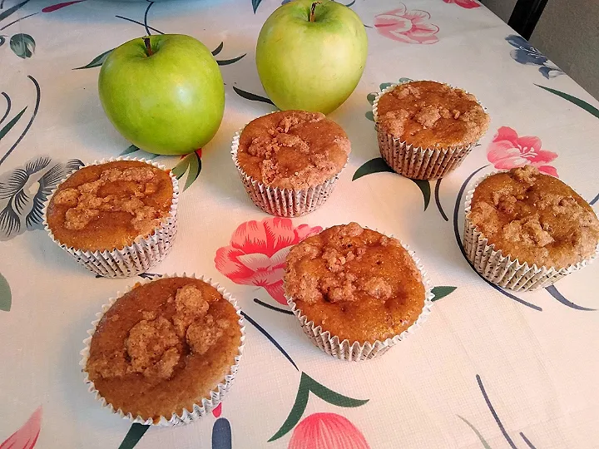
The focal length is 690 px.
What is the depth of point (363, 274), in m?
0.325
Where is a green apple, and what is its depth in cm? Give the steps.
Pixel: (163, 92)
Edge pixels: (106, 59), (218, 127)
Span in pixels = √((218 − 106)² + (127 − 59)²) = 131 px
True span ≈ 7.2 cm
Distance = focal length × true span / span in pixels = 690 × 7.2 / 131 = 37.9 cm
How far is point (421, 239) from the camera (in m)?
0.372
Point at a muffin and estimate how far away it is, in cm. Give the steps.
Pixel: (164, 351)
Edge pixels: (91, 391), (237, 309)
Span in pixels = √((237 − 91)² + (391 − 309)²) = 167 px
True span ≈ 7.4 cm
Distance = focal length × true span / span in pixels = 690 × 7.4 / 167 = 30.6 cm
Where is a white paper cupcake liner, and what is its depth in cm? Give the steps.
Pixel: (195, 407)
Edge pixels: (81, 361), (237, 366)
Span in pixels = √((237 − 81)² + (366 − 361)²) = 156 px
True span ≈ 6.9 cm
Distance = focal length × true span / span in pixels = 690 × 6.9 / 156 = 30.5 cm
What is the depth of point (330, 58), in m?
0.391
